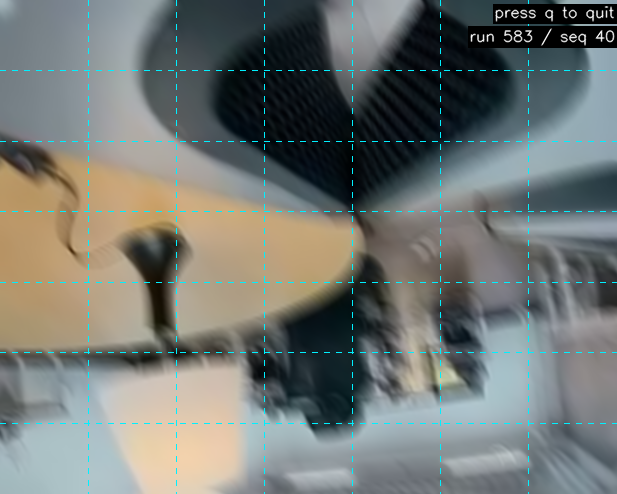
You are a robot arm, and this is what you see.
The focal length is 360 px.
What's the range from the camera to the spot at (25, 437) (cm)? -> 295
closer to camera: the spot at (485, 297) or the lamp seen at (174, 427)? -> lamp seen at (174, 427)
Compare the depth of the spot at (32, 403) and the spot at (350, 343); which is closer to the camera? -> spot at (350, 343)
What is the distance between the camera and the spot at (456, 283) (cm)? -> 373
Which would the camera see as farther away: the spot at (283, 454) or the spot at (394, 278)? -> spot at (283, 454)
